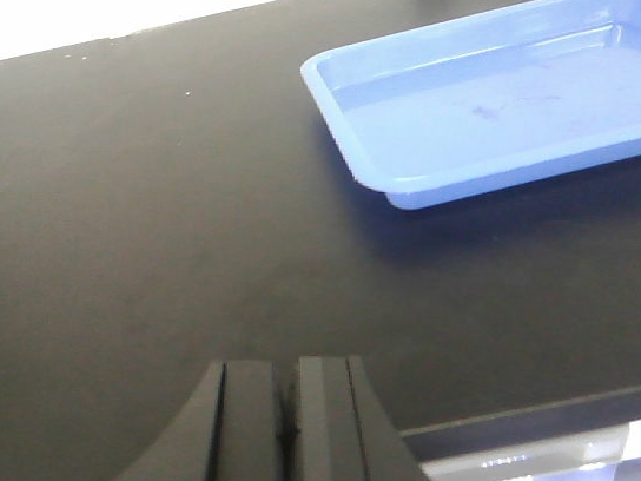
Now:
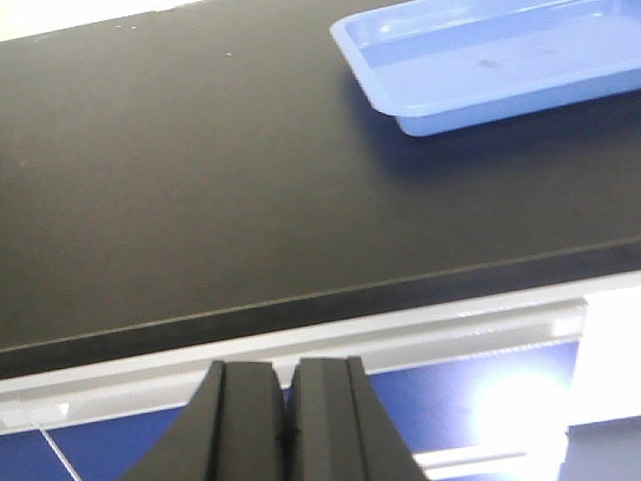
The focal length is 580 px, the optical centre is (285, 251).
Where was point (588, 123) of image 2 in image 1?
[611, 194]
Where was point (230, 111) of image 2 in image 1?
[187, 169]
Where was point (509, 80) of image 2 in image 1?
[509, 134]
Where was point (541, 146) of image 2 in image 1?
[558, 227]
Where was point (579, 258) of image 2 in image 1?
[627, 399]
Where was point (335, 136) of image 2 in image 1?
[310, 206]
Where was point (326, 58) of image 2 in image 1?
[298, 100]
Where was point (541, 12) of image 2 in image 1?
[536, 45]
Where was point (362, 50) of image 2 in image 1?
[336, 93]
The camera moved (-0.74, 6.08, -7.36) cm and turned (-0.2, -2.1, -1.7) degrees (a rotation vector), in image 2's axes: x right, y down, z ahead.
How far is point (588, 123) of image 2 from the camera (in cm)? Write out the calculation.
Same point in image 1: (611, 194)
Lens distortion: small
Without the rotation = (611, 194) rotated by (0.2, 2.1, 1.7) degrees = (641, 201)
Parallax in y = 201 - 123 = 78 px
Pixels from centre = 201 - 251 = -50 px
Depth = (focal length * move down - pixels from centre * move ahead) / parallax = (580 * 6.08 - (-50) * (-7.36)) / 78 = (3526.4 - 368) / 78 = 3158.4 / 78 = 40.5 cm
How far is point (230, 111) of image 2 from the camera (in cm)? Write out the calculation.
Same point in image 1: (187, 169)
Lens distortion: small
Without the rotation = (187, 169) rotated by (0.2, 2.1, 1.7) degrees = (211, 165)
Parallax in y = 165 - 111 = 54 px
Pixels from centre = 165 - 251 = -86 px
Depth = (focal length * move down - pixels from centre * move ahead) / parallax = (580 * 6.08 - (-86) * (-7.36)) / 54 = (3526.4 - 632.96) / 54 = 2893.44 / 54 = 53.6 cm
